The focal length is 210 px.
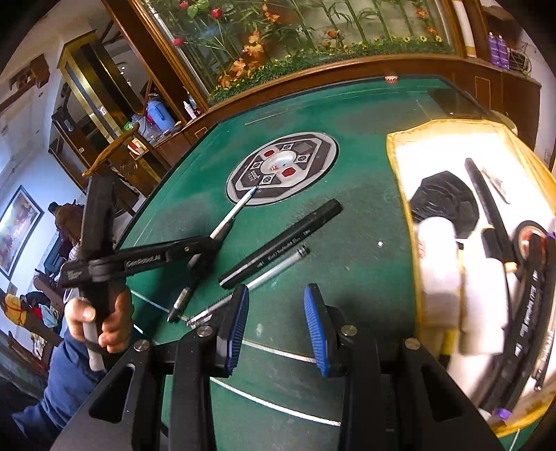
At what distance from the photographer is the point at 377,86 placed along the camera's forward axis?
0.417 m

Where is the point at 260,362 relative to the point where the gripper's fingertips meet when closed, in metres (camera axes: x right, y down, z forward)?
(-0.015, 0.069, 0.022)

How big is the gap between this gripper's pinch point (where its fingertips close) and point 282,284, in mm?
64

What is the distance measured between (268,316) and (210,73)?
165.4cm

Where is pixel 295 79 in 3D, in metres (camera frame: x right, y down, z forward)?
(0.109, -0.917, 1.027)

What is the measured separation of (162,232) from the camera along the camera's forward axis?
36.0 centimetres

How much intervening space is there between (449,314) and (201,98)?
174.0 cm

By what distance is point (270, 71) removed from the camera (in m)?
1.073

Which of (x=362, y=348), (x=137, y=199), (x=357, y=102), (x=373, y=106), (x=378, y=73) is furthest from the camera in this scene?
(x=137, y=199)

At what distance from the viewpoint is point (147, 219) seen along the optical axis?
443 millimetres

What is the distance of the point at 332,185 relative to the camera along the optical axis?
24.8 cm

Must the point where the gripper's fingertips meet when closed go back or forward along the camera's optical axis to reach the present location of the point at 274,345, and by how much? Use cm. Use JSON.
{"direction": "forward", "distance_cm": 2.8}

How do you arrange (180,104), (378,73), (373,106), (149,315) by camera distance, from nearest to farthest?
1. (149,315)
2. (373,106)
3. (378,73)
4. (180,104)

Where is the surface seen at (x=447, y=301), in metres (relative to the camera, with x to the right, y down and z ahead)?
(0.101, 0.040, 0.092)

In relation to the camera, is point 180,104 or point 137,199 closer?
point 180,104

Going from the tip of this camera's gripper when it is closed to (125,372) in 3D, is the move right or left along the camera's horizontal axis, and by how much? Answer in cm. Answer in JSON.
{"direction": "left", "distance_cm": 5.4}

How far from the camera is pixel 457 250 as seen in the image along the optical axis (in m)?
0.108

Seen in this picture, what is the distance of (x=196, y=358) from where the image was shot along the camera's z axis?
60 millimetres

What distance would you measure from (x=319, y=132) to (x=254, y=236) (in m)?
0.235

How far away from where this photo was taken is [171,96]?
4.229ft

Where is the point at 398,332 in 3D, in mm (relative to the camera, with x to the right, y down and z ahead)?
(87, 71, 123)

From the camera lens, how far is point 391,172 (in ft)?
0.723

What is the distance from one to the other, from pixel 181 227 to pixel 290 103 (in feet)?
1.515

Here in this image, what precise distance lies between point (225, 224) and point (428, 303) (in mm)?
242

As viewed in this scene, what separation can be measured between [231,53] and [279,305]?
1527 mm

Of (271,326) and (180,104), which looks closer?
(271,326)

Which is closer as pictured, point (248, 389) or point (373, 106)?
point (248, 389)
